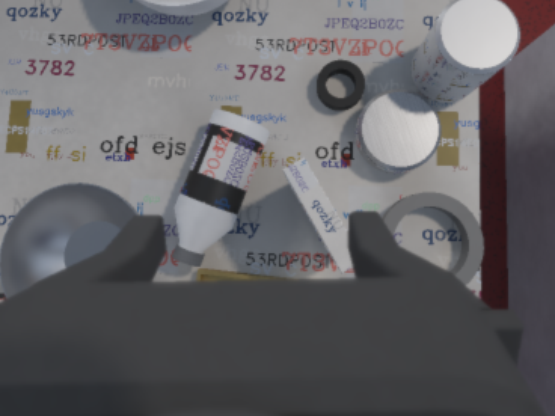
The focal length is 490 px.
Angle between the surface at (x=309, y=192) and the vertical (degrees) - 90 degrees
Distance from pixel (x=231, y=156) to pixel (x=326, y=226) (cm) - 13 centimeters
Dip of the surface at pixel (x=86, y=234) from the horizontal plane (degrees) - 1 degree
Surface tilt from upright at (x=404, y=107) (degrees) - 90 degrees
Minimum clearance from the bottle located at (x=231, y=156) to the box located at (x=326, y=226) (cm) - 4 centimeters
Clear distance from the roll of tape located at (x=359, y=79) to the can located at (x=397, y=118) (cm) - 1 centimeter
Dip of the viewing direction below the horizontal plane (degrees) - 86 degrees
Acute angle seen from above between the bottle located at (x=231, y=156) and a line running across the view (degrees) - 69 degrees
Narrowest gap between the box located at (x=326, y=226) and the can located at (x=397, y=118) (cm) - 6 centimeters
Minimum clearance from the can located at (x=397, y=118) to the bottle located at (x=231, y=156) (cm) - 9 centimeters
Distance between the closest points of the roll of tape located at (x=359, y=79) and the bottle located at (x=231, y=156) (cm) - 7 centimeters
